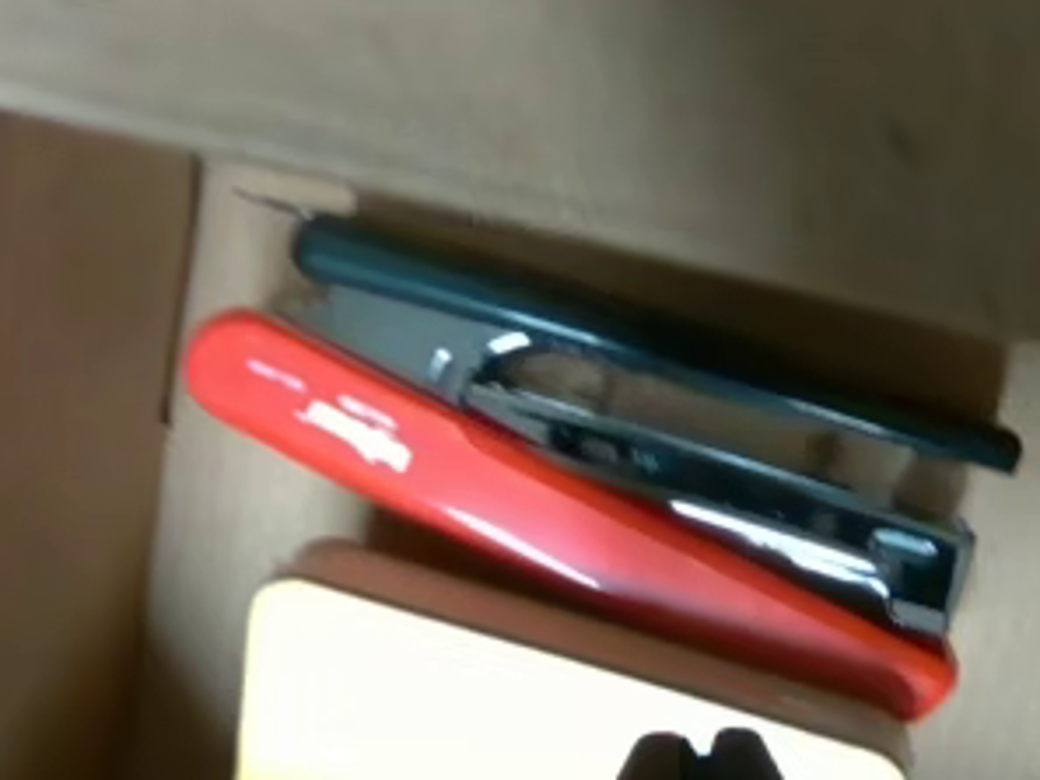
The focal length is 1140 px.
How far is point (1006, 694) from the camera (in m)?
0.158
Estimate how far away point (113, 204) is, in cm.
14.1
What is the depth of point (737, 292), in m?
0.147
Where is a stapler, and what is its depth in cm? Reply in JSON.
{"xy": [432, 379], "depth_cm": 14.3}
